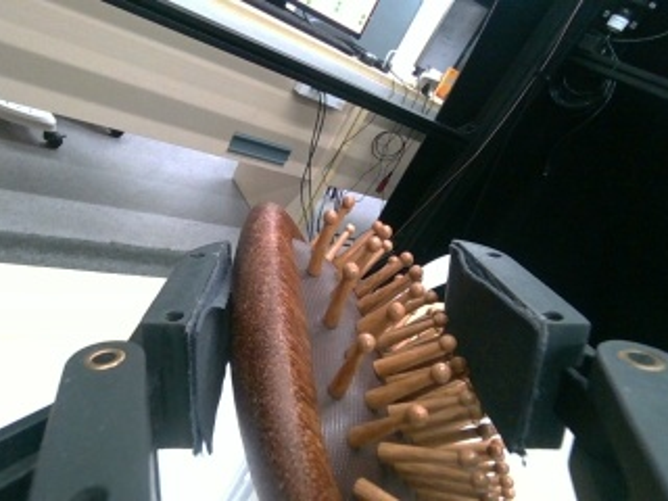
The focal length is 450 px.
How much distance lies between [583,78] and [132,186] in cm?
145.3

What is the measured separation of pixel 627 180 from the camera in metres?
1.230

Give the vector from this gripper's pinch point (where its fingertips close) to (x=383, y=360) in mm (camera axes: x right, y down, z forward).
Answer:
(10, 14, -23)

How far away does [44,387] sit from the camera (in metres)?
0.210

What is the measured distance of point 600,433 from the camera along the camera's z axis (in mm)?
67

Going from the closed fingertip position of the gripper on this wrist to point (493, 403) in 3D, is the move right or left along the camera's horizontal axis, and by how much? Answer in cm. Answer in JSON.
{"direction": "right", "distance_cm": 3.0}

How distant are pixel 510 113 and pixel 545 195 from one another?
28.3cm

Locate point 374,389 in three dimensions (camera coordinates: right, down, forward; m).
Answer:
(0.008, 0.027, 0.087)

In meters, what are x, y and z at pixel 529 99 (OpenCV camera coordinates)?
(0.527, -0.413, 1.281)

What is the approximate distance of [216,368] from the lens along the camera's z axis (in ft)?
0.264

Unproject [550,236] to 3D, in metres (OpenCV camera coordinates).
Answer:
(0.625, -0.040, 1.379)

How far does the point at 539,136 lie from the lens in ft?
4.477

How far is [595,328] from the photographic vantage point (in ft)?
4.123

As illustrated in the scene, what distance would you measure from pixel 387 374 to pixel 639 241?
134.1 cm

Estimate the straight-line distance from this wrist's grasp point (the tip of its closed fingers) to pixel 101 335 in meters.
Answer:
0.220

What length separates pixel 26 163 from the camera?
54.17 inches

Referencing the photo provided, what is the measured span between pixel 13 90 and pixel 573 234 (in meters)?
1.502

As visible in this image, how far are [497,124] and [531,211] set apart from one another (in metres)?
0.310

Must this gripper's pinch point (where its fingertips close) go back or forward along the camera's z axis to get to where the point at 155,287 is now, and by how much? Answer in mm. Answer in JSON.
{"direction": "forward", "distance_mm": 221}

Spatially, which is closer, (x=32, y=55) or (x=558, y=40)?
(x=32, y=55)

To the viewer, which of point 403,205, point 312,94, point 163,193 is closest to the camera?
point 312,94

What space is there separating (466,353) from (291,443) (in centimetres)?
4.5

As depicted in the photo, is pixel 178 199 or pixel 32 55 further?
pixel 178 199

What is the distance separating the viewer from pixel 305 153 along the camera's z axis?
1498 mm

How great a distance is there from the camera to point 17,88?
100.7 cm

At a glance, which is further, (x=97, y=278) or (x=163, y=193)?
(x=163, y=193)

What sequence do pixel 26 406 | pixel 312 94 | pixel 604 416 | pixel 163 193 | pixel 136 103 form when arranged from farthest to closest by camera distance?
pixel 163 193 → pixel 312 94 → pixel 136 103 → pixel 26 406 → pixel 604 416
